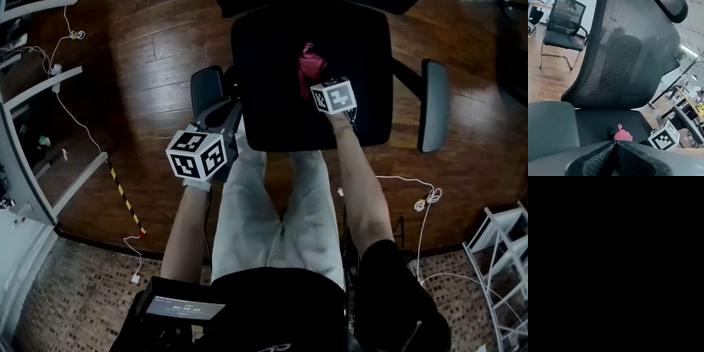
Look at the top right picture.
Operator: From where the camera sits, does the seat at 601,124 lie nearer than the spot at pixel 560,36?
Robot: Yes
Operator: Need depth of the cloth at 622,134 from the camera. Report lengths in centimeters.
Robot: 30.2
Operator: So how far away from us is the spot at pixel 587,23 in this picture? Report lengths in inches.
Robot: 94.4
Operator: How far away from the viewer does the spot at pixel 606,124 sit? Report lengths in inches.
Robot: 13.9
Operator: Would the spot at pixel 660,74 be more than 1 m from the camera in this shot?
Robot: No
